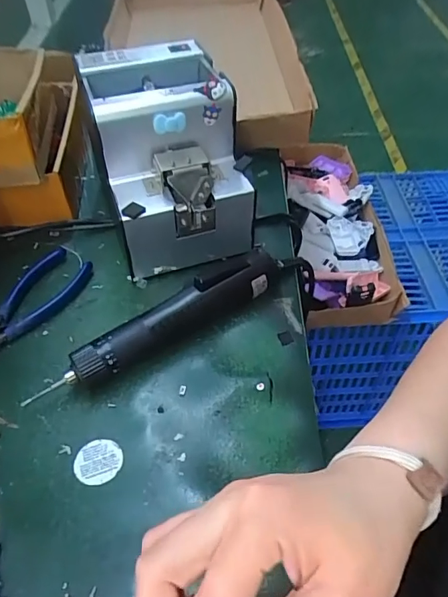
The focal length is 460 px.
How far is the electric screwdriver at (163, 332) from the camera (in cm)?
40.0
